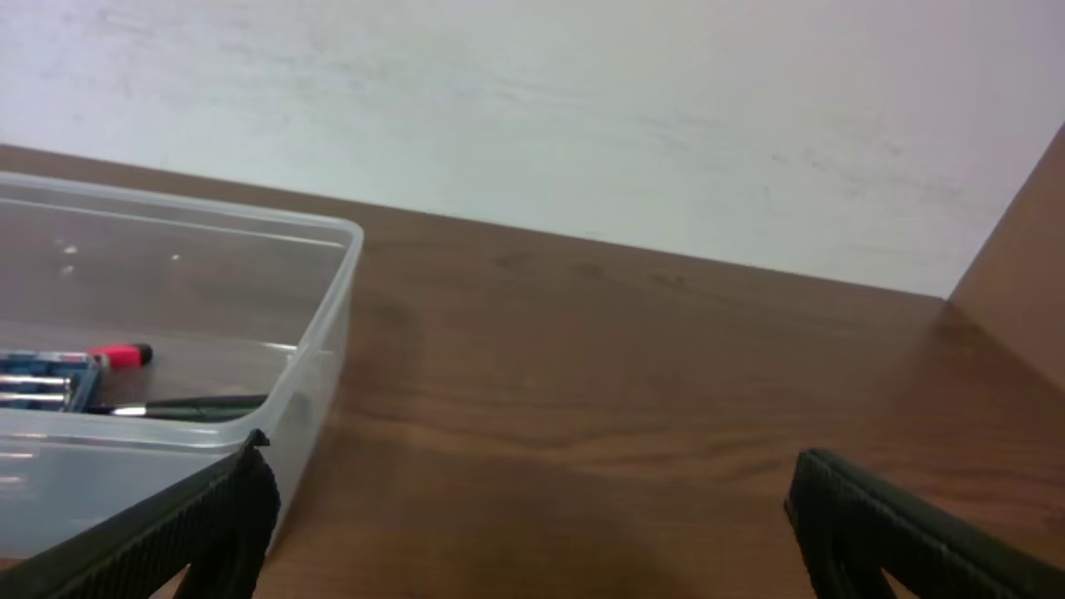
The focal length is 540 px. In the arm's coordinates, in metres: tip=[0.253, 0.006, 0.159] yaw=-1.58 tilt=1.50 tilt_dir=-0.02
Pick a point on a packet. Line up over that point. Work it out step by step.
Packet: at (40, 381)
Where the gripper would land: below the image
Offset right in the image ≈ -0.236 m
Offset up in the image ≈ 0.153 m
Image right, in the arm's axes = (cos(yaw), sin(yaw)) = (cos(-1.58), sin(-1.58)) = (-0.009, -1.000)
Image up, in the arm's axes = (-sin(yaw), cos(yaw)) = (1.000, -0.009)
Move = offset right * image right + offset up * image up = -0.236 * (-0.009, -1.000) + 0.153 * (1.000, -0.009) = (0.155, 0.235) m
New position = tip + move = (0.253, 0.006) + (0.155, 0.235) = (0.408, 0.241) m
Length of the move = sqrt(0.155^2 + 0.235^2) = 0.282 m
Lined up before moving (within 0.02 m)? 0.282 >= 0.02, so no
